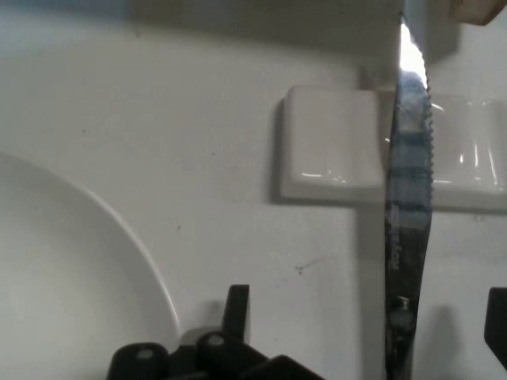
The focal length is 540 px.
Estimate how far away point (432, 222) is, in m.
0.22
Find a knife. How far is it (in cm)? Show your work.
Position in the image: (408, 258)
Endpoints: (385, 200), (430, 201)
Size in the image = √((430 − 385)² + (201 − 200)²) = 45 px
Actual size ≈ 1.7 cm
Depth = focal length × actual size / size in the image = 540 × 1.7 / 45 = 20.4 cm
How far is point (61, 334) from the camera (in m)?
0.19
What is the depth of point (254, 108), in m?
0.22
